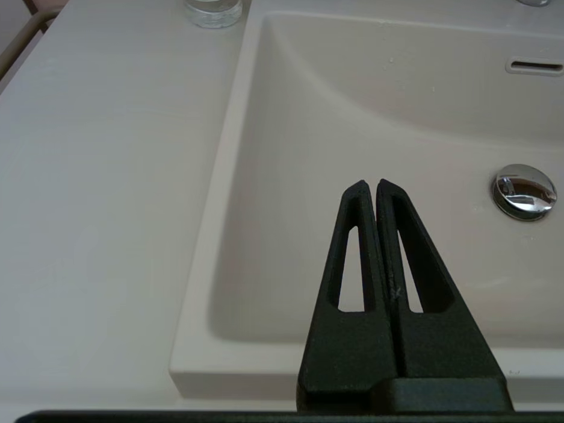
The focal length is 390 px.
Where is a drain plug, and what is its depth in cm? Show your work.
Position in the image: (523, 190)
Edge pixels: (495, 176), (551, 209)
Span in pixels = sqrt((551 - 495)^2 + (209 - 176)^2) = 65 px
Actual span: about 6.9 cm
Distance = focal length * actual span / span in pixels = 390 * 6.9 / 65 = 41.4 cm
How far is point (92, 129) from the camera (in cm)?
35.8
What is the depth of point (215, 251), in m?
0.23
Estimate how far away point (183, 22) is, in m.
0.46
